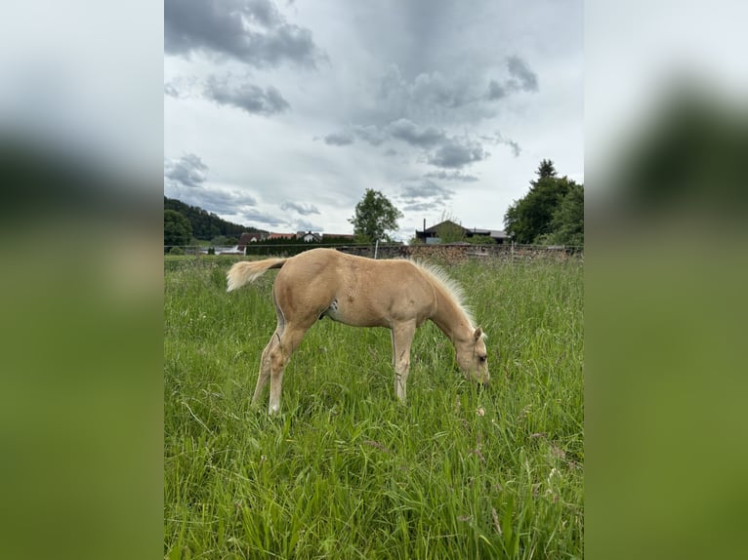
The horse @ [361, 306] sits 233.9cm from the camera.
